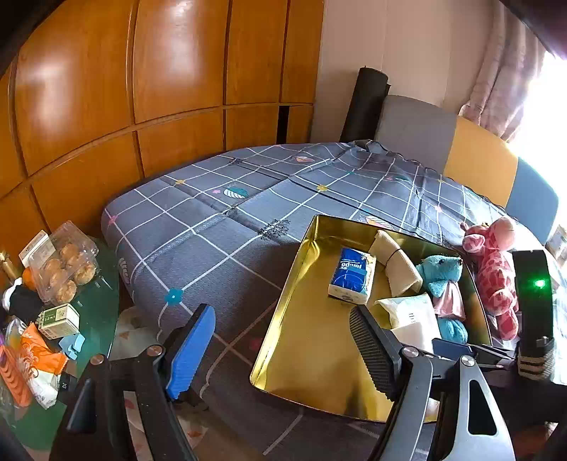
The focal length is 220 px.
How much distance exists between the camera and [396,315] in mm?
220

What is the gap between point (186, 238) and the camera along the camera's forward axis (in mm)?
348

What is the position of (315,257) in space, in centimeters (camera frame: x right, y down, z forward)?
(5.2, 1.6, 33.4)

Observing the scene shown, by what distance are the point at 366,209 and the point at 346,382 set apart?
37.3 cm

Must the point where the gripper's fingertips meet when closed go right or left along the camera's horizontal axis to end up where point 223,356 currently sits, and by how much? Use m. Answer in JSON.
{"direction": "left", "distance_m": 0.062}

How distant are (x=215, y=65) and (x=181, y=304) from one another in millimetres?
823

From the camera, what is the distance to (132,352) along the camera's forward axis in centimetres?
34.3

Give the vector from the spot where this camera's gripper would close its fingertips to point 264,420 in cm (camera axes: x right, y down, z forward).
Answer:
(-1.7, 13.4, 3.3)

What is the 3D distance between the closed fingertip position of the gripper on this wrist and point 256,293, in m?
0.153

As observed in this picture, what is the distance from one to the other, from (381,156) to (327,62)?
81.2cm

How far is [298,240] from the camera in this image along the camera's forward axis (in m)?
0.369

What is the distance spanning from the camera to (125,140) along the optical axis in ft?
1.570

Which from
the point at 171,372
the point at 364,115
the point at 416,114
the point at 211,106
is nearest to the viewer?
the point at 171,372

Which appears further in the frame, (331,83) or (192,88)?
(331,83)

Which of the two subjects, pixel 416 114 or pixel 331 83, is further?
pixel 331 83

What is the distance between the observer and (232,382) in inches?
7.45

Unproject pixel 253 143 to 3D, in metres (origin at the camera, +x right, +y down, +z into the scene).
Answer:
(-0.137, -0.503, 0.969)

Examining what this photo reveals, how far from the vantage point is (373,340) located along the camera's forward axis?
8.1 cm

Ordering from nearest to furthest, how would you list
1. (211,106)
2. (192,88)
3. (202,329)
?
(202,329) → (192,88) → (211,106)

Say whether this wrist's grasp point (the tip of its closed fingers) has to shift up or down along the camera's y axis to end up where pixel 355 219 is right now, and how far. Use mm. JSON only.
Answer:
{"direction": "up", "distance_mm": 92}

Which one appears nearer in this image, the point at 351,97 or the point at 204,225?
the point at 204,225

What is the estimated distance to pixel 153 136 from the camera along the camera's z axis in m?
0.556

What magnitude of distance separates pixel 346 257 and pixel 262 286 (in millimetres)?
120

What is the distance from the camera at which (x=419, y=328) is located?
186mm

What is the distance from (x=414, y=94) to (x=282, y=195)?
1084 millimetres

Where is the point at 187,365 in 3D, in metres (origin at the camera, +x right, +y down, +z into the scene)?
(-0.039, 0.048, 0.074)

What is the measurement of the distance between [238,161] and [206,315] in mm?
626
